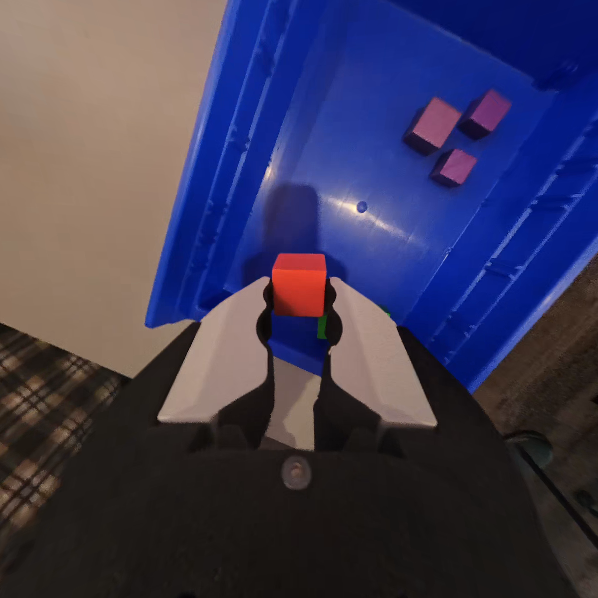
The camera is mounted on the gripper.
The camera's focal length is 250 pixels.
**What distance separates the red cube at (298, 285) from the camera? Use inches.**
Approximately 4.7 inches.

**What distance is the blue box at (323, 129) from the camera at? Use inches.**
8.2 inches.

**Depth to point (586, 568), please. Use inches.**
Point (586, 568) sits about 55.0 inches away.

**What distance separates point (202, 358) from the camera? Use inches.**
Depth: 3.1 inches.

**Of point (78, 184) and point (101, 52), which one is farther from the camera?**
Looks like point (78, 184).

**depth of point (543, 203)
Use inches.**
The depth is 6.4 inches.

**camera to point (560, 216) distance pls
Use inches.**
Point (560, 216) sits about 5.9 inches away.

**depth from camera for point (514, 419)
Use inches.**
Roughly 44.6 inches.

